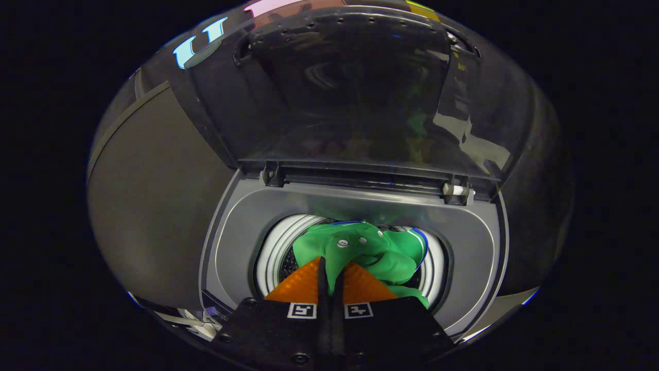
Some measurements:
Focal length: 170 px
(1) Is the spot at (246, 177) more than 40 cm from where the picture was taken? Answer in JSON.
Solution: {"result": false}
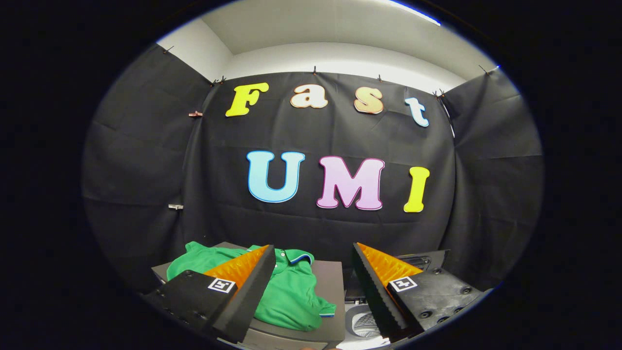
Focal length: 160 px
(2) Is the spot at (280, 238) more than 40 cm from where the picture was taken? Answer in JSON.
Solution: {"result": true}
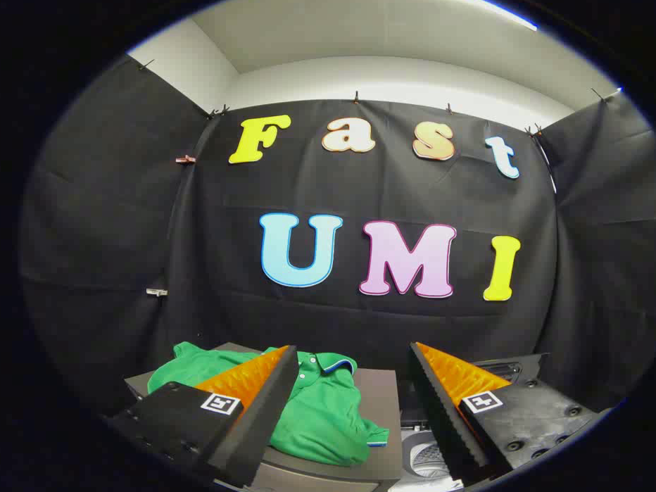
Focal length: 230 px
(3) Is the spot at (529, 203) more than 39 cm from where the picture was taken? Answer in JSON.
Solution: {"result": true}
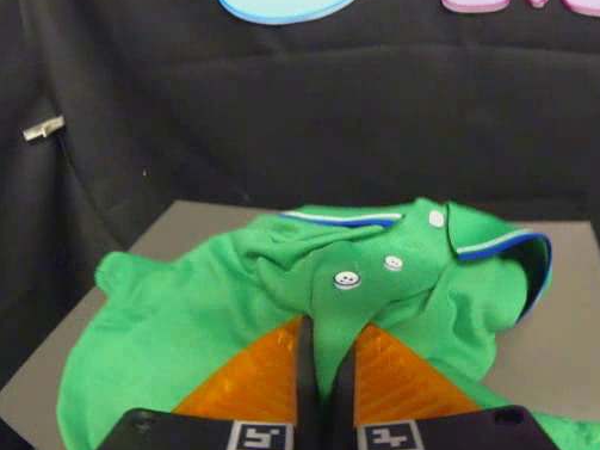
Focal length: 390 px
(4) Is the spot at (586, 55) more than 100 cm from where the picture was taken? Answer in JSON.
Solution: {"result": false}
